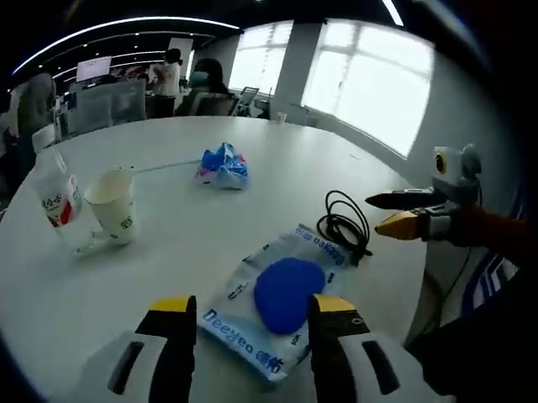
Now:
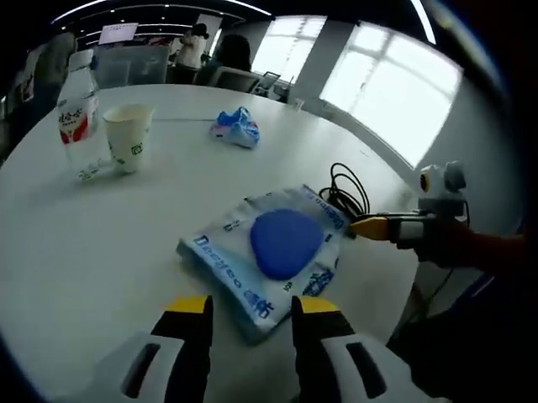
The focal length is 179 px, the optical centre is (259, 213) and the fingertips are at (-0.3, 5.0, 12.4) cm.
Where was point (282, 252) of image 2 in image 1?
[286, 307]
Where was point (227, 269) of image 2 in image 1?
[238, 338]
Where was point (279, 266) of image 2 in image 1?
[285, 321]
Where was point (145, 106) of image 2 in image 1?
[126, 174]
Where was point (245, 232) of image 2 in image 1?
[249, 296]
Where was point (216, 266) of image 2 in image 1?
[227, 339]
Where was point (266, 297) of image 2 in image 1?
[276, 355]
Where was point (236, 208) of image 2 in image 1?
[236, 273]
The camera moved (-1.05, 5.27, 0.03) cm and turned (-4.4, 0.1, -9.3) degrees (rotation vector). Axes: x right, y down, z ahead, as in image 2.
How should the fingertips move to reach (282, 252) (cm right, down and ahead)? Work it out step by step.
Match in image 1: (286, 307)
Lens distortion: too large to triangulate
Depth by eye ≈ 18.2 cm
Right of the camera = (x - centre x) · depth / focal length = (282 - 259) · 18.2 / 179 = 2.3 cm
Down from the camera = (y - centre y) · depth / focal length = (252 - 213) · 18.2 / 179 = 4.0 cm
From the fingertips = (right, down, depth) - fingertips = (2.3, 4.0, 18.2) - (-0.3, 5.0, 12.4) = (2.6, -1.0, 5.8) cm
Is that point where the fingertips would close? no
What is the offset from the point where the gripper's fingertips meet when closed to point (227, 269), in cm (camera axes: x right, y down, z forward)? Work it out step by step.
Match in image 1: (238, 338)
Lens distortion: too large to triangulate
Depth by eye ≈ 14.1 cm
Right of the camera ≈ -2.7 cm
Down from the camera ≈ 4.6 cm
From the fingertips = (right, down, depth) - fingertips = (-2.7, 4.6, 14.1) - (-0.3, 5.0, 12.4) = (-2.4, -0.4, 1.7) cm
Is that point where the fingertips would close? no
